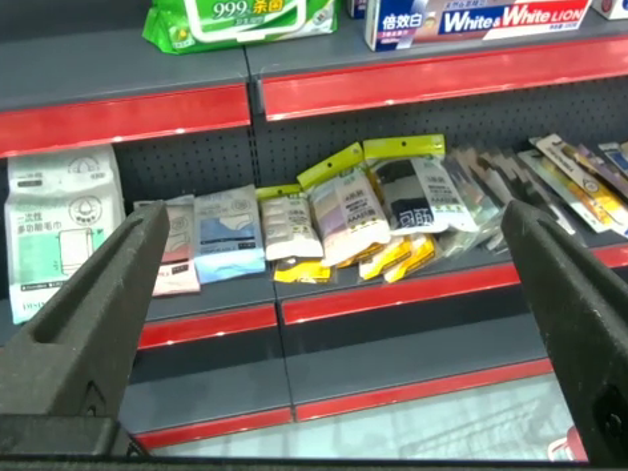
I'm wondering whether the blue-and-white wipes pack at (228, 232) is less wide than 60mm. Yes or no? no
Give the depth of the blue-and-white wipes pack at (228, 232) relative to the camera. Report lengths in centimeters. 79.9cm
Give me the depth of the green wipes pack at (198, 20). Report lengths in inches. 17.2in
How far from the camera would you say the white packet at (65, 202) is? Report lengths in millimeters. 744mm
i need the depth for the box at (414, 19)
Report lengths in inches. 17.1in
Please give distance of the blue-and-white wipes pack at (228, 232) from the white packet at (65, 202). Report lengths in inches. 10.7in
